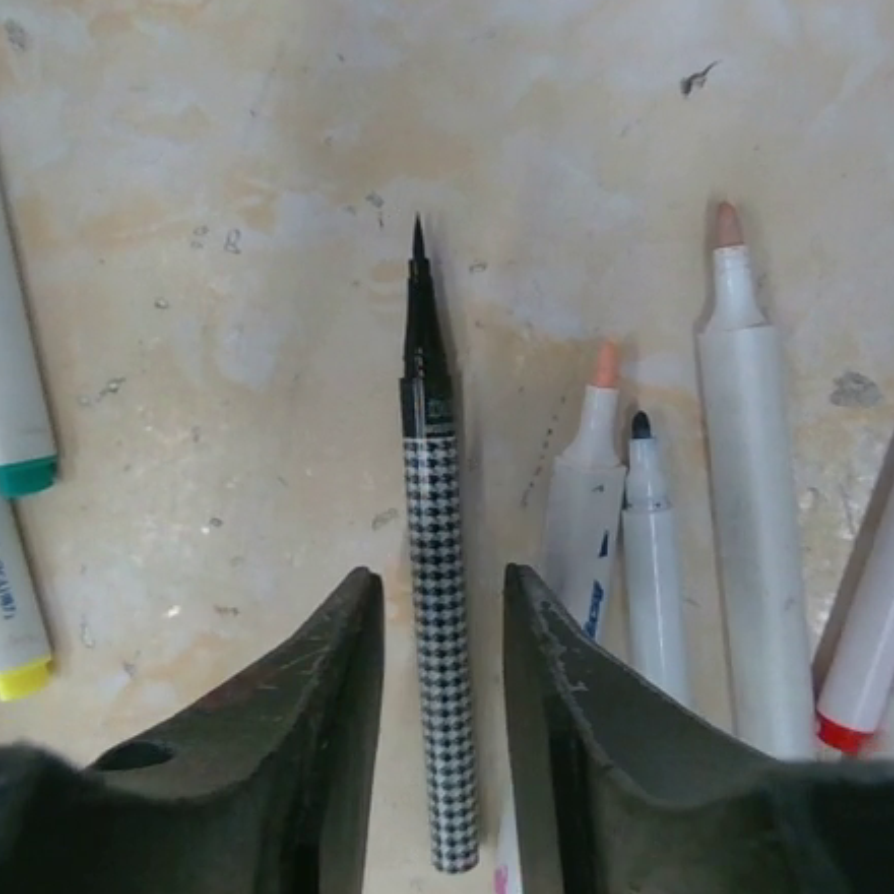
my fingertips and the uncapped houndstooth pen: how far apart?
0.013 m
